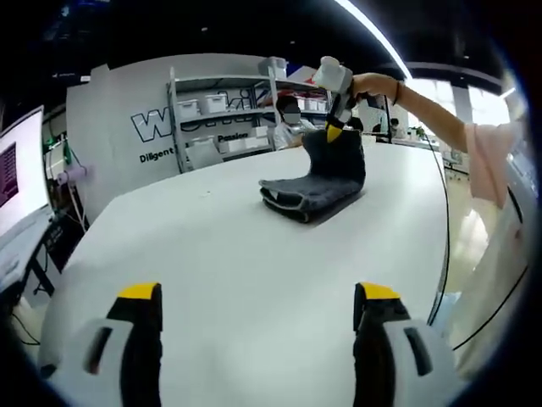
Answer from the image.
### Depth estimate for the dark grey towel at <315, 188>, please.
Roughly 34.7 centimeters

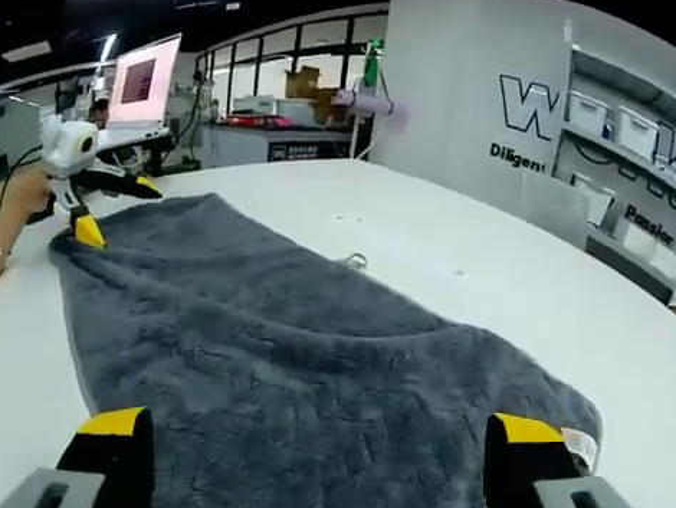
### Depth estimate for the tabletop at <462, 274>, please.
Roughly 42.2 centimeters

